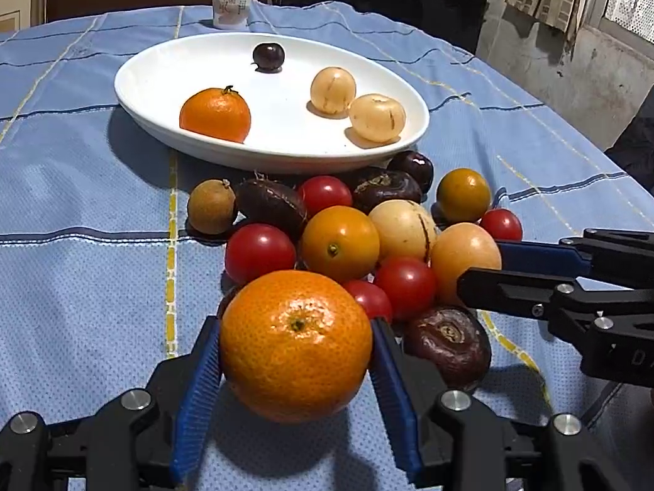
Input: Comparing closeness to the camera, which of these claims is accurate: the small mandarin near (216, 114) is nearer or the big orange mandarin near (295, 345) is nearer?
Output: The big orange mandarin is nearer
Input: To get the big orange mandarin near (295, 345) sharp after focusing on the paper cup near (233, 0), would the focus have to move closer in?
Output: Yes
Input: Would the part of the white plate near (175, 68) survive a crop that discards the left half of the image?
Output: No
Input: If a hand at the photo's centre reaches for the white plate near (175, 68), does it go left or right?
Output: Left
